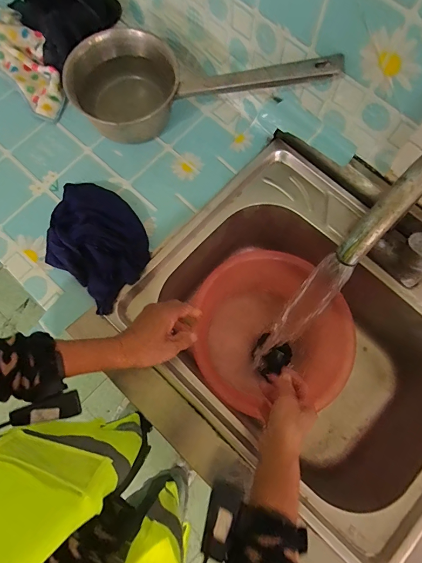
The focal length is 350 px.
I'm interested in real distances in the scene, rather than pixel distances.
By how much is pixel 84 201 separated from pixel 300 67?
36.2 centimetres

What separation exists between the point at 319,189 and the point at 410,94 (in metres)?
0.20

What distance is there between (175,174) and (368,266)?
351 mm

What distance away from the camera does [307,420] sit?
1.450 ft

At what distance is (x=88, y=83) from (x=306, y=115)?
0.37m

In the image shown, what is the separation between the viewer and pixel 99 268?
20.04 inches

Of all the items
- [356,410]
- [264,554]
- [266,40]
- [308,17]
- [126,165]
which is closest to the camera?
[264,554]

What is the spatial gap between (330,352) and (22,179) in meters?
0.62

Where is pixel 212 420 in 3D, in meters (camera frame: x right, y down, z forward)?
(0.003, 0.198, 0.492)

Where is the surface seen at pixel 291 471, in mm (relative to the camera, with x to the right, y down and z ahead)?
(90, 212, 386)

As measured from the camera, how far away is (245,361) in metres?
0.70

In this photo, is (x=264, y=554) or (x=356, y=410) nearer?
(x=264, y=554)

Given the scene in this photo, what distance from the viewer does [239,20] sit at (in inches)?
20.51

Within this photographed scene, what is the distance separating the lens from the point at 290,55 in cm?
50.0

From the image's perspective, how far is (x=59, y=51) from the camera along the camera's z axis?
587 mm

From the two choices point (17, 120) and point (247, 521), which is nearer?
point (247, 521)

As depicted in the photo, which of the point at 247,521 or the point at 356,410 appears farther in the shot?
the point at 356,410

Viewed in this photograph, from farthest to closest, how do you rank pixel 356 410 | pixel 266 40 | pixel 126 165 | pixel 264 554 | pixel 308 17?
pixel 356 410 → pixel 126 165 → pixel 266 40 → pixel 308 17 → pixel 264 554

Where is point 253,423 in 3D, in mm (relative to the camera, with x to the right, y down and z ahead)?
(63, 211, 514)

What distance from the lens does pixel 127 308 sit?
0.53 meters

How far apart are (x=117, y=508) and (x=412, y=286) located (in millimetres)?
506

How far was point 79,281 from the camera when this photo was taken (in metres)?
0.54

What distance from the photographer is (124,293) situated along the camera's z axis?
52.8 cm
